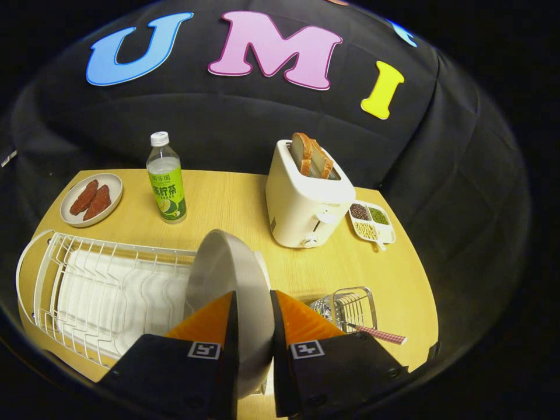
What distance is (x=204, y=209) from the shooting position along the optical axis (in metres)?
0.391

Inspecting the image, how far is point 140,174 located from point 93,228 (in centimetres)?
22.5

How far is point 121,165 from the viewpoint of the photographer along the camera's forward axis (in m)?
0.446

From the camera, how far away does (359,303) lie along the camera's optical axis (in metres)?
0.309

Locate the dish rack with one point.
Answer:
(100, 291)

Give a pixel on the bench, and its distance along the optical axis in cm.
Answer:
[227, 204], 41.9 cm

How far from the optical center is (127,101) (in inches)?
11.79

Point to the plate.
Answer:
(227, 280)

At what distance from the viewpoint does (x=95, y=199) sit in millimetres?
291

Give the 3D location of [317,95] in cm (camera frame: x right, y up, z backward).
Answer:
(12.3, 38.3, -46.0)

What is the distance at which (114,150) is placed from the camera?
1.297ft

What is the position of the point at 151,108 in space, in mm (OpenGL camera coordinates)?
(-327, 321, -351)

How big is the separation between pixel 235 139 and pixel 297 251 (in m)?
0.395

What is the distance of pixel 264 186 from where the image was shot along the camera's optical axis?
19.41 inches

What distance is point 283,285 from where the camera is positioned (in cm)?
30.9

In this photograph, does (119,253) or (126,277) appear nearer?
(126,277)

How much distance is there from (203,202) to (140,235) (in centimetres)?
16.5

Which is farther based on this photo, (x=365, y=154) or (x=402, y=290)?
(x=365, y=154)

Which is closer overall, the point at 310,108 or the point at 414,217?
the point at 310,108

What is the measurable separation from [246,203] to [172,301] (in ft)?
0.938
